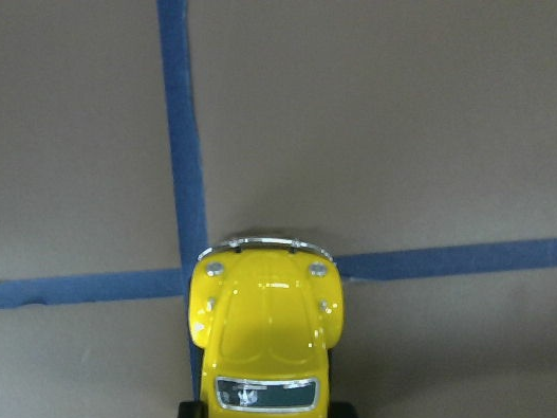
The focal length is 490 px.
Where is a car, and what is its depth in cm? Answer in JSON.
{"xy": [264, 295], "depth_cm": 14.3}
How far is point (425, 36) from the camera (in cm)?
15.7
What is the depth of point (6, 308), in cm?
17.9
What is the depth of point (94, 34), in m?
0.162
